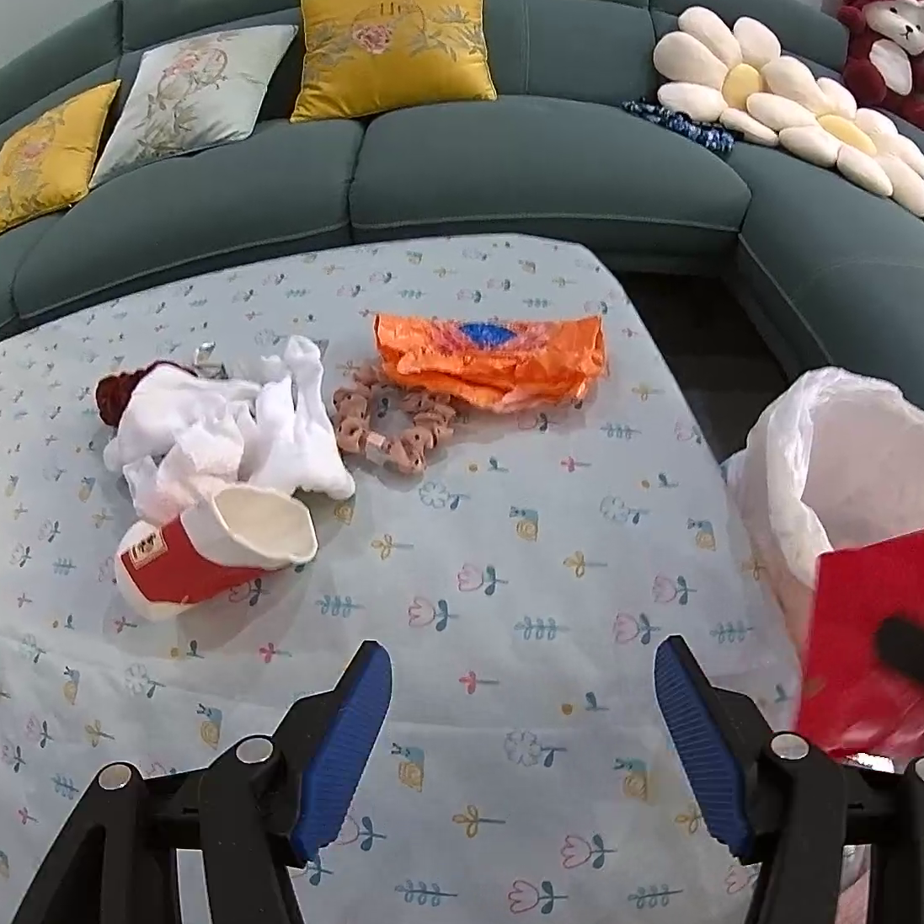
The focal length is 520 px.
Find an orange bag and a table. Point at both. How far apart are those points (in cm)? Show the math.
Orange bag: at (492, 357), depth ≈ 30.6 cm
Table: at (519, 805), depth ≈ 19.4 cm
Difference across the image ≈ 21.7 cm
Depth difference = 30.6 - 19.4 = 11.2 cm
Distance = sqrt(difference across the image^2 + depth difference^2) = sqrt(21.7^2 + 11.2^2) = 24.4 cm
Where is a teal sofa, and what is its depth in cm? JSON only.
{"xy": [519, 156], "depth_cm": 69.5}
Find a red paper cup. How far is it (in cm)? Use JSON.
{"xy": [215, 552], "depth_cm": 17.7}
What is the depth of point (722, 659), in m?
0.23
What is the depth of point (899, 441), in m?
0.34
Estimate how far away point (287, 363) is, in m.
0.27
